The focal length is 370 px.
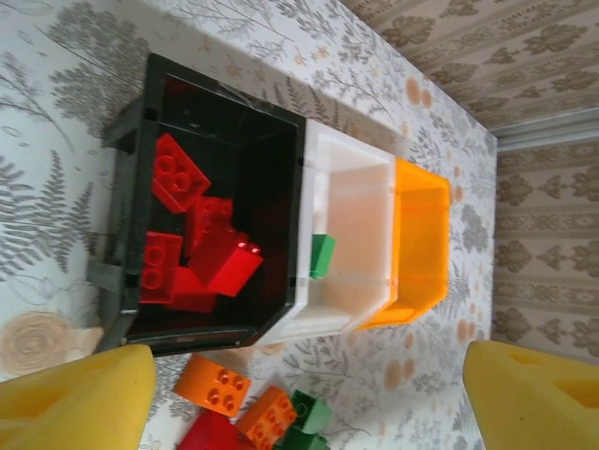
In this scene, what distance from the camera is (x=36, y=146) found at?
0.225 meters

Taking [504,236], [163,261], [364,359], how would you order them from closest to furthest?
[163,261] → [364,359] → [504,236]

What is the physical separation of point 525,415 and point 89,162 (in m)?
0.268

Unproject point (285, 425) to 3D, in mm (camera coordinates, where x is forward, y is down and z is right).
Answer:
(331, 182, -15)

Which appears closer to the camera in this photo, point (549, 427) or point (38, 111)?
point (549, 427)

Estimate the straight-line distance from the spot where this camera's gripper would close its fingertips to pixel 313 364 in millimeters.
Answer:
311

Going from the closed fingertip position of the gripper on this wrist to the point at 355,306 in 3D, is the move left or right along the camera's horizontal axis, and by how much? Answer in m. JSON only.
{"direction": "right", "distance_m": 0.050}

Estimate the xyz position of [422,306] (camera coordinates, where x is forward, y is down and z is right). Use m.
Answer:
(0.439, 0.097, 0.145)

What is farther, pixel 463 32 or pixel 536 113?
pixel 536 113

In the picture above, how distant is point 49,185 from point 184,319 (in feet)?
0.408

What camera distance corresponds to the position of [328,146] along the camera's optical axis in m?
0.302

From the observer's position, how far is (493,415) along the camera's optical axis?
0.081 metres

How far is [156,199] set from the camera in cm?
27.1

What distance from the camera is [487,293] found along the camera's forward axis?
71.7cm

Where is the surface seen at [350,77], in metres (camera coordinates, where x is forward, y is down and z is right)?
(0.439, -0.179, 0.058)

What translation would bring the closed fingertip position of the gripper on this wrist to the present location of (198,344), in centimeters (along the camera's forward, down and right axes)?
(16.4, 5.0, -7.5)

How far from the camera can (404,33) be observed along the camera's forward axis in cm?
49.6

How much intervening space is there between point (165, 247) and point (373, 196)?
202mm

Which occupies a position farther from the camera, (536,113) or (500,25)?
(536,113)

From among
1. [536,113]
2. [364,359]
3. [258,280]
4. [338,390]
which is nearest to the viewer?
[258,280]

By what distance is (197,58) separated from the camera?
0.302 metres

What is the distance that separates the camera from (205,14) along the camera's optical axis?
0.308m

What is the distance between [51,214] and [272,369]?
22.8cm

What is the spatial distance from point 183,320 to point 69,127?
15.0 centimetres

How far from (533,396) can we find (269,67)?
350mm

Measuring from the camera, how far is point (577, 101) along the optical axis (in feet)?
2.125

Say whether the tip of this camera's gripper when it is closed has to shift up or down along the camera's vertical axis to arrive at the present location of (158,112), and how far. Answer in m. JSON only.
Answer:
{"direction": "up", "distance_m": 0.096}
